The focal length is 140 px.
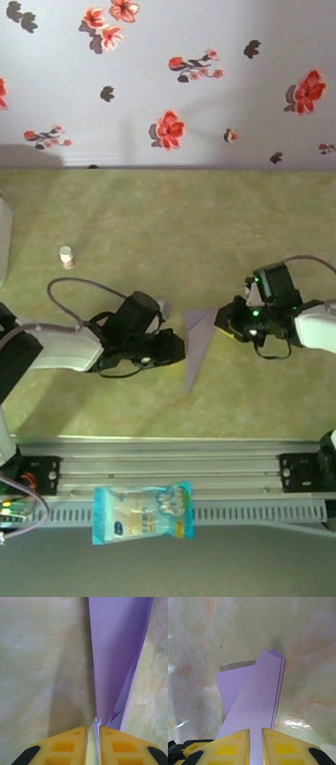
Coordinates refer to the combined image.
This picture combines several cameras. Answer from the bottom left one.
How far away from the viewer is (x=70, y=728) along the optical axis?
0.289 feet

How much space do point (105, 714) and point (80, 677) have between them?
40 millimetres

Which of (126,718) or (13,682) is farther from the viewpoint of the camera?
(126,718)

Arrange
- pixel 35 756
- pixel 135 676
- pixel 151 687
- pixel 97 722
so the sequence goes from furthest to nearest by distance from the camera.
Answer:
pixel 151 687
pixel 135 676
pixel 97 722
pixel 35 756

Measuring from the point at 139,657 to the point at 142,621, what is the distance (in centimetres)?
3.3

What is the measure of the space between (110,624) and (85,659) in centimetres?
3.3

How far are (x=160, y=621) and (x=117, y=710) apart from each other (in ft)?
0.35

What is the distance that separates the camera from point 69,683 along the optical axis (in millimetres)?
83

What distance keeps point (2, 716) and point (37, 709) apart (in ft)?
0.05

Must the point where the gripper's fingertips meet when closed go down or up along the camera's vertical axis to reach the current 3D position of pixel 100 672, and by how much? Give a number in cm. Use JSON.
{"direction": "up", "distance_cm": 3.6}

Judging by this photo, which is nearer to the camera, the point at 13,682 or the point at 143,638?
the point at 13,682

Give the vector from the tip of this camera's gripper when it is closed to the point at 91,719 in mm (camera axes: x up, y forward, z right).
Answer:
(2, 4, -1)

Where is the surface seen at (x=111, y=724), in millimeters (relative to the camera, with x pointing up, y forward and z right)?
(-37, 113, 23)

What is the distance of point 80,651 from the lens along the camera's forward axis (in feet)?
0.28

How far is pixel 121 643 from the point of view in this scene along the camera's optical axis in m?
0.11

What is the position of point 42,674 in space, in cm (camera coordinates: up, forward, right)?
(0.3, 7.2, -2.2)

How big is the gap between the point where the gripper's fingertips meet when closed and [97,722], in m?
0.007

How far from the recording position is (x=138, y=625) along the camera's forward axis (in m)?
0.12

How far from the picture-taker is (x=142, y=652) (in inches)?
5.06

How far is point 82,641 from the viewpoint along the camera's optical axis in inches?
3.34

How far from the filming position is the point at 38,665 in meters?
0.07

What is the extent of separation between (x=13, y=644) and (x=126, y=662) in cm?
8.6

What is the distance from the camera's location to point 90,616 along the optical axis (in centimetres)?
8.5

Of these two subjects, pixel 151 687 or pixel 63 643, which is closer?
pixel 63 643

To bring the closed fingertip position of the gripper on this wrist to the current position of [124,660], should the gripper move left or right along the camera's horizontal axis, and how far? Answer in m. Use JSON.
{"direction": "right", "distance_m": 0.027}

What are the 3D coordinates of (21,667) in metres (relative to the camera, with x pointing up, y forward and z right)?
(0.006, 0.066, -0.029)

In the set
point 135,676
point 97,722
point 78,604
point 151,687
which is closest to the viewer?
point 78,604
